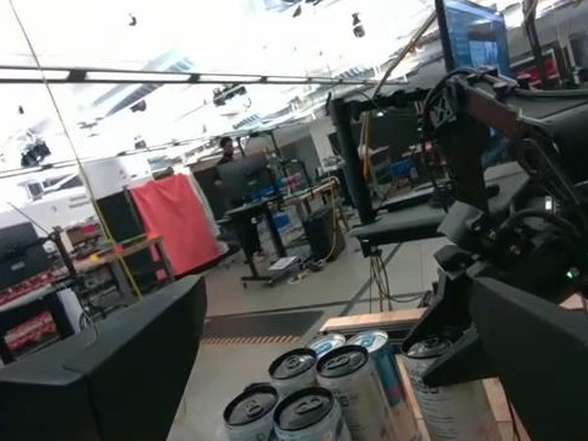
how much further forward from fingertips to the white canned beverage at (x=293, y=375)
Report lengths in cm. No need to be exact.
about 22 centimetres

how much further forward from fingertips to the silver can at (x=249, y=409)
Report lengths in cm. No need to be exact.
about 18 centimetres

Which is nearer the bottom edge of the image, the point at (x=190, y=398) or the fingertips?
the point at (x=190, y=398)

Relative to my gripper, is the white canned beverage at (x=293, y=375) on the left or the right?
left

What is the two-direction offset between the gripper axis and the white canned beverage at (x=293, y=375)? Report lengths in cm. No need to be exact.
left: 2 centimetres; down: 22 centimetres

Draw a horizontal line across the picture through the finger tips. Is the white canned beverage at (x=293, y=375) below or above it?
below

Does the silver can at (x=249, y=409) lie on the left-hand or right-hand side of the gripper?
left

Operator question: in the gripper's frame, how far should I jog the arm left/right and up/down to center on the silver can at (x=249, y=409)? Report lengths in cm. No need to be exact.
left: 6 centimetres; down: 22 centimetres

